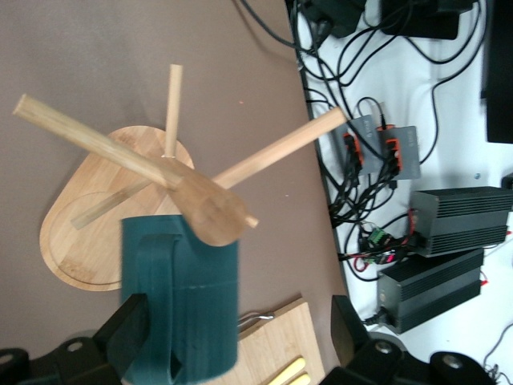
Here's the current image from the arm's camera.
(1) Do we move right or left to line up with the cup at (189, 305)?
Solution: Going by the photo, left.
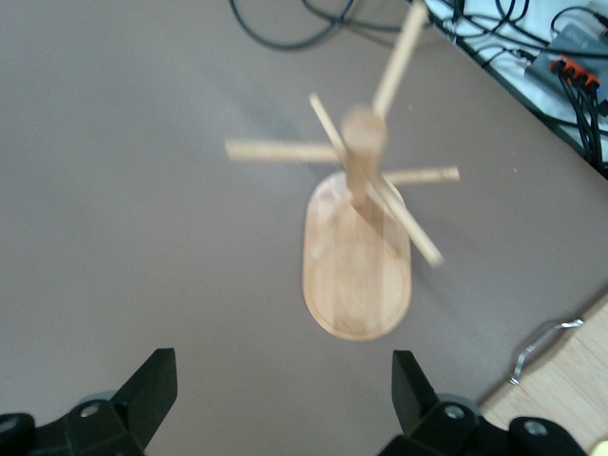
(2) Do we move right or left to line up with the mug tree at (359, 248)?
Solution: Going by the photo, right.
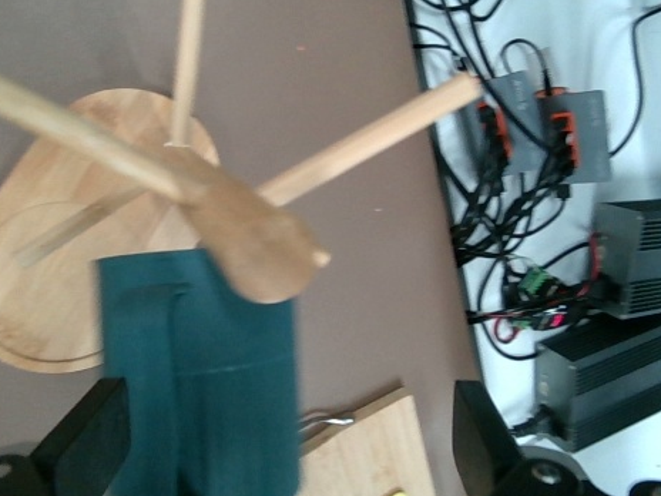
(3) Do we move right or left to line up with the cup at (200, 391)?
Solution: Going by the photo, left.
